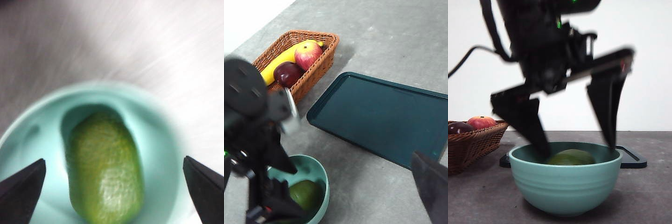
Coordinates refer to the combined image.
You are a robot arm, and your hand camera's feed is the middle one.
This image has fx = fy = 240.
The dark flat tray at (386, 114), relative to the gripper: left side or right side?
Right.
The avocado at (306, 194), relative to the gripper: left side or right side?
Left.
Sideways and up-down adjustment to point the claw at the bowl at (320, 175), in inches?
Left by 0.1 in and down by 7.2 in.
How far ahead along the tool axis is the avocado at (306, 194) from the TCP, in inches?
Around 7.3 in.
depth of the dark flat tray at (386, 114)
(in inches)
Around 18.3 in.
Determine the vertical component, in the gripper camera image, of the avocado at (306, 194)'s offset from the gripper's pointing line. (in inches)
Down by 7.4 in.
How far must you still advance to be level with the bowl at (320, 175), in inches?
Around 8.6 in.
